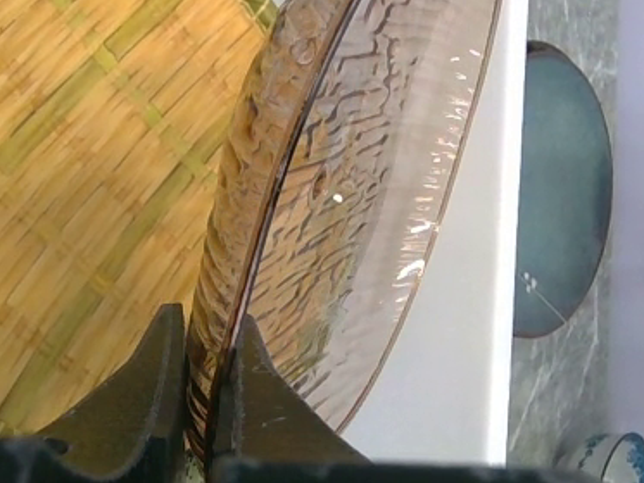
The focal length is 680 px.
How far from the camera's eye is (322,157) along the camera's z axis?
0.586 feet

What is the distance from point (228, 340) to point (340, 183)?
0.09 metres

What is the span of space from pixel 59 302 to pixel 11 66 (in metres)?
0.07

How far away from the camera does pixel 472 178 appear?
0.26 metres

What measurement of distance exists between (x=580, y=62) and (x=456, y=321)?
48.7 centimetres

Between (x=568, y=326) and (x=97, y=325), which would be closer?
(x=97, y=325)

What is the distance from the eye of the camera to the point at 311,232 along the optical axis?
0.611 ft

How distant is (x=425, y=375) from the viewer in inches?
10.61

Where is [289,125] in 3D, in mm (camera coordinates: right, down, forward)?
(-5, -18, 107)

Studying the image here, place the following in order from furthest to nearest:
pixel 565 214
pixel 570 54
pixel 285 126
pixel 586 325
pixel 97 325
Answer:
pixel 586 325
pixel 570 54
pixel 565 214
pixel 97 325
pixel 285 126

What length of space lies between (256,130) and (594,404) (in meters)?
0.70

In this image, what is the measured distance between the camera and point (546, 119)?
545mm

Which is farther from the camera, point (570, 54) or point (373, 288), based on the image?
point (570, 54)

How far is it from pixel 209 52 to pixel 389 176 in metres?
0.08

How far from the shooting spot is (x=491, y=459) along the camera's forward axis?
25.5 cm

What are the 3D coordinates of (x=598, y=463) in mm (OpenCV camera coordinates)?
(237, 192, 612)

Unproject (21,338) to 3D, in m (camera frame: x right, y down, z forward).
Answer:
(-0.084, 0.027, 0.181)

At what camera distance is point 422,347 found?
0.27m

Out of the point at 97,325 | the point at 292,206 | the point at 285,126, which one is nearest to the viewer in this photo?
the point at 285,126

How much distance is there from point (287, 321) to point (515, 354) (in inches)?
17.94

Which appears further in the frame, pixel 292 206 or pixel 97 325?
pixel 97 325

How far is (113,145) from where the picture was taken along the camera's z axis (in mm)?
208

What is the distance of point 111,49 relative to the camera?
8.12 inches
